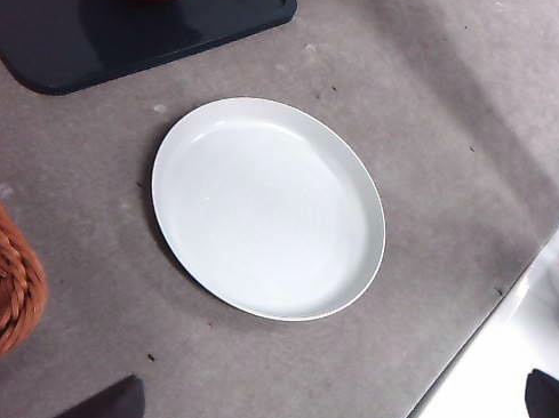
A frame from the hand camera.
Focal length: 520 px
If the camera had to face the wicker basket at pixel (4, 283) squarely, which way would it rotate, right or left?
left
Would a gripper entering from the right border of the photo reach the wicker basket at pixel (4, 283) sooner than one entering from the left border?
no
